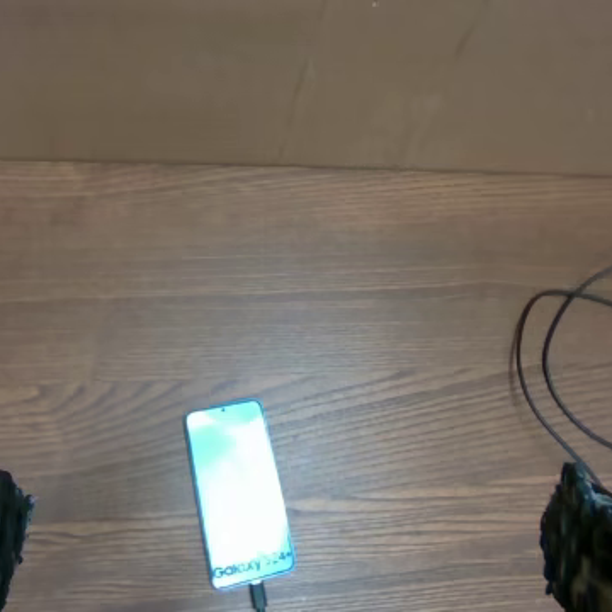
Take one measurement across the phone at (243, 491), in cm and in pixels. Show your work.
Real size ≈ 7.6 cm
Edges: (198, 501), (279, 485)
Size in pixels = √((279 − 198)² + (501 − 485)²) = 83 px
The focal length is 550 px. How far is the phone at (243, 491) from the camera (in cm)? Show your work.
Distance from the camera = focal length × real size ÷ size in pixels = 550 × 7.6 ÷ 83 = 50.4 cm
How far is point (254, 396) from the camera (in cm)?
55.2
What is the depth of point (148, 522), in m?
0.49
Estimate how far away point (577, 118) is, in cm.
63.6
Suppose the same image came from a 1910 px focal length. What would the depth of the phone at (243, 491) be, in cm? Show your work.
Distance from the camera = focal length × real size ÷ size in pixels = 1910 × 7.6 ÷ 83 = 174.9 cm
